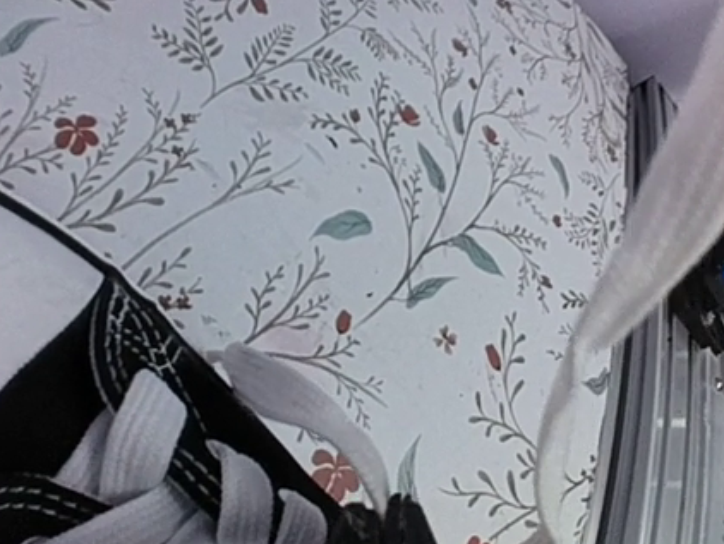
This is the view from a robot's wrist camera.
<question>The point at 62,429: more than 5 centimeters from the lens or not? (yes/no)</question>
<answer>yes</answer>
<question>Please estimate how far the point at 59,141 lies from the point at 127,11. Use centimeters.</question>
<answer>about 6.0 centimeters</answer>
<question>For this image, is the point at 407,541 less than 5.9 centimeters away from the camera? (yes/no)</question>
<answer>no</answer>
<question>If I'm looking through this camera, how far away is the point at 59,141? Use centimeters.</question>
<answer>about 14.7 centimeters</answer>
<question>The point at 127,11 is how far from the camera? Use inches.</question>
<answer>about 6.9 inches</answer>
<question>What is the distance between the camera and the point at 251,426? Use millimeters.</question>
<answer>about 118 millimeters</answer>
